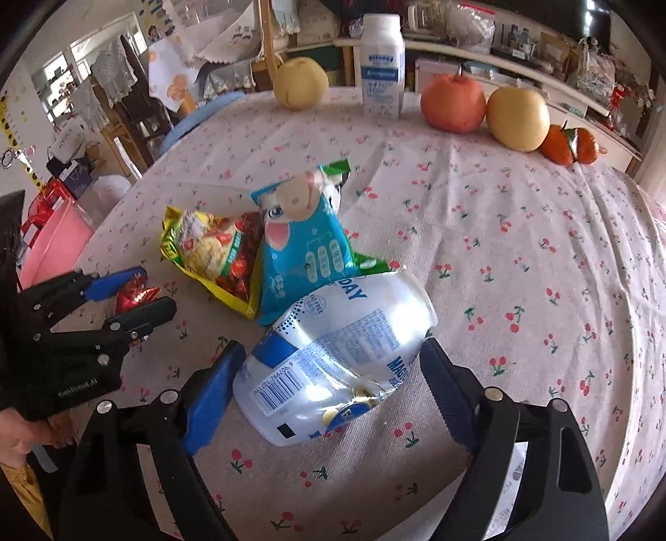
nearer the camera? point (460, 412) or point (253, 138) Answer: point (460, 412)
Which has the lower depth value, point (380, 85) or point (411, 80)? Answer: point (380, 85)
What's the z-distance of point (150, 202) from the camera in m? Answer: 0.242 metres
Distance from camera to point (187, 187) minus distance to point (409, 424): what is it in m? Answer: 0.133 metres
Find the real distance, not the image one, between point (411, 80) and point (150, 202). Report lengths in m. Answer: 1.281 metres
